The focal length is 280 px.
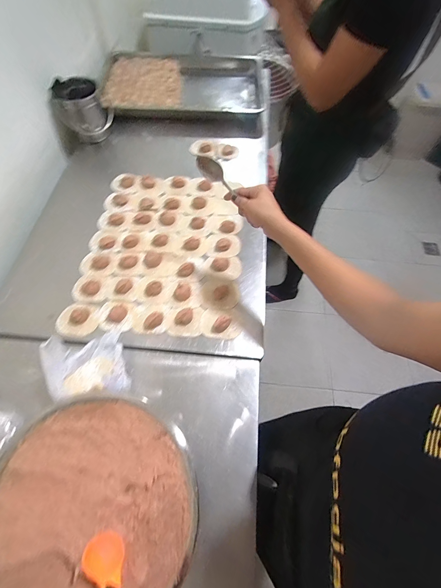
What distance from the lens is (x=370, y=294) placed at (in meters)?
0.392

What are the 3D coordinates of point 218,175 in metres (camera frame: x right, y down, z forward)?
(-0.003, -0.225, 0.523)

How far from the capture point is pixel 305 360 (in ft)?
4.489

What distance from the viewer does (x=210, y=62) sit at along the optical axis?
1084 millimetres

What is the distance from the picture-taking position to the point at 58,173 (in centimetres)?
84.4

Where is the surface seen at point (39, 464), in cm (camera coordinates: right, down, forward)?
(-24.8, 23.2, 37.6)

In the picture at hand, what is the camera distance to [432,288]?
1530 mm

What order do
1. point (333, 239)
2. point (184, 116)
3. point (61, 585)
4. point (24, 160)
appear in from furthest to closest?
point (333, 239)
point (184, 116)
point (24, 160)
point (61, 585)

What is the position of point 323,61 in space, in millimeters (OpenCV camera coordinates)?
(257, -578, 686)

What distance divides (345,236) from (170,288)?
1.541 metres

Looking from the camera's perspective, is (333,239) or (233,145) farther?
(333,239)

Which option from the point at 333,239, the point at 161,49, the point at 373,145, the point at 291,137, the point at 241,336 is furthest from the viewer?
the point at 333,239

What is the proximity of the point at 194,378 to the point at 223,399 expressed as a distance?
71mm

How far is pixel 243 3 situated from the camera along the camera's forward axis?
1.242 metres

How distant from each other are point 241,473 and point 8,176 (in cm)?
91.2

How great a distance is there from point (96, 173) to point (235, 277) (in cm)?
63.8

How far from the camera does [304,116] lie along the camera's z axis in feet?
3.358

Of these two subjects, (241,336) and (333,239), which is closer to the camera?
(241,336)

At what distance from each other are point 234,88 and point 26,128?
30.22 inches

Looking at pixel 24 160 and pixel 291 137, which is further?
pixel 291 137

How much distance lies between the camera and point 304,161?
1260 mm

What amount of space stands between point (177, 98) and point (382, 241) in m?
1.520

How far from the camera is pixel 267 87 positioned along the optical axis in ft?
3.595
